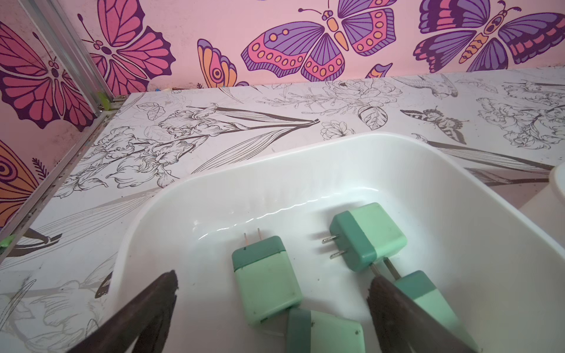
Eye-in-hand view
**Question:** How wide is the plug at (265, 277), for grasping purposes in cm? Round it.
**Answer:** For the plug at (265, 277), the width is 4 cm.

